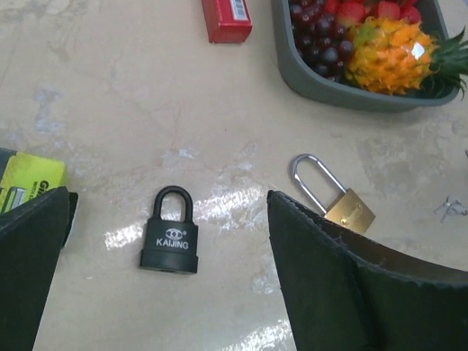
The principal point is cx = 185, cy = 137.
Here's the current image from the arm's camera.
x, y, z in cm of the brass padlock relative to the camera (x right, y down, z forward)?
(19.2, 8.7, 41.1)

